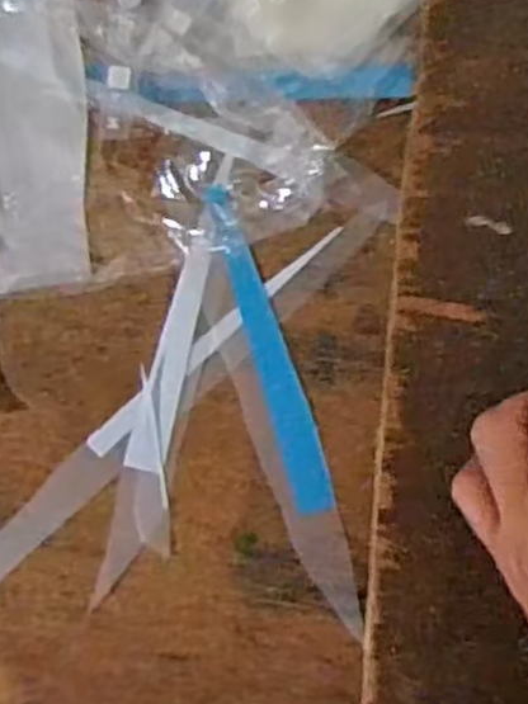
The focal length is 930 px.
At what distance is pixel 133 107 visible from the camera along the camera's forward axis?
42.5 centimetres

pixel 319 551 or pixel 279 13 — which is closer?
pixel 279 13

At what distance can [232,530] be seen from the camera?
457mm

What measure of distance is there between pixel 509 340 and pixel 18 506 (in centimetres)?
24.9

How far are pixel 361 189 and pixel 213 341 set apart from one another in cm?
10.0

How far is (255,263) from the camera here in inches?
17.02

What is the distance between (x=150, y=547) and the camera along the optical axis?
18.22 inches

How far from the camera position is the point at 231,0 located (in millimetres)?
414

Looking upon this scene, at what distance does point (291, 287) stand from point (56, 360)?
0.118 metres

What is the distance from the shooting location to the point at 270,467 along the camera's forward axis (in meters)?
0.449

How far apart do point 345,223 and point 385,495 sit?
123 mm

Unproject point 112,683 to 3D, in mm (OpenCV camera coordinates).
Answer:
(-71, 157, 476)

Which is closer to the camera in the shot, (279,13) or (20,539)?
(279,13)

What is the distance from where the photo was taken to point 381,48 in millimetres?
401

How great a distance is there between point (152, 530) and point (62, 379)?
8.4cm

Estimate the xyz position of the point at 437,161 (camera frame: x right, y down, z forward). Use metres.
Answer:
(0.073, -0.080, 0.377)

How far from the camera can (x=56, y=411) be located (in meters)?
0.460

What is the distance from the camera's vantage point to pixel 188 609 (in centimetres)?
46.7

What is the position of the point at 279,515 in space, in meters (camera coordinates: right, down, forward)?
(0.008, 0.077, 0.453)

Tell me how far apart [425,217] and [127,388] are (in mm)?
166
